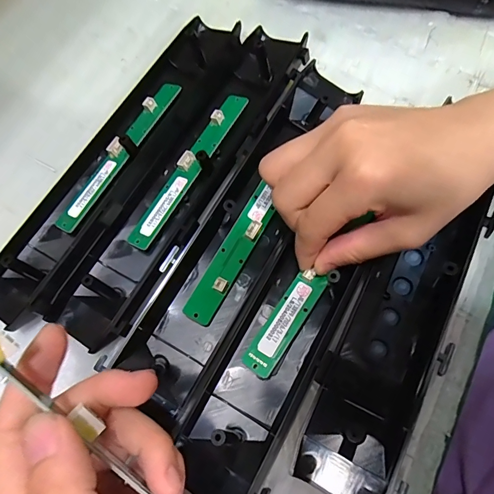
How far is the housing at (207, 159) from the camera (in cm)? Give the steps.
Edge pixels: (261, 26), (67, 332)
Physical span ~ 25.6 cm
Span in pixels = sqrt((261 - 67)**2 + (332 - 26)**2) = 362 px
Focal length ~ 380 px
Depth = focal length * physical span / span in pixels = 380 * 25.6 / 362 = 26.9 cm
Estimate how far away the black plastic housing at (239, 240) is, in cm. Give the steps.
Edge pixels: (362, 93), (170, 434)
Physical span ~ 26.4 cm
Span in pixels = sqrt((362 - 170)**2 + (434 - 93)**2) = 391 px
Depth = focal length * physical span / span in pixels = 380 * 26.4 / 391 = 25.7 cm
